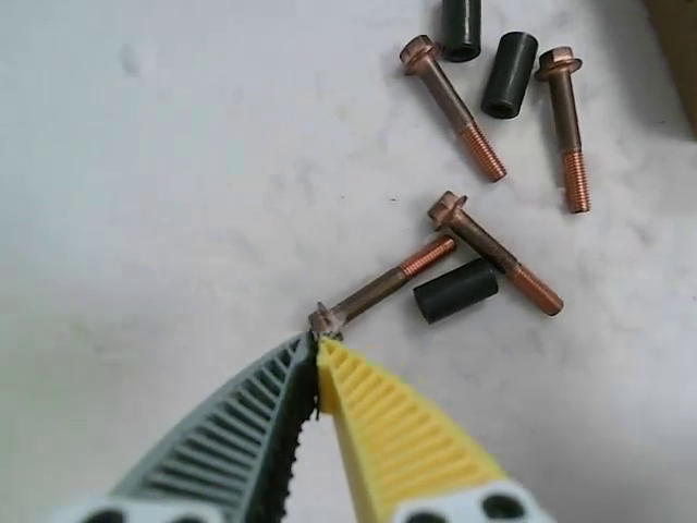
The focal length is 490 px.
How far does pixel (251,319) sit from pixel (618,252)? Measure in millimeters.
176 mm
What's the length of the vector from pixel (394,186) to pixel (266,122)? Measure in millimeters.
75 mm
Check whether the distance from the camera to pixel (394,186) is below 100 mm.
no
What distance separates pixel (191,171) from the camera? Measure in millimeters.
256 mm
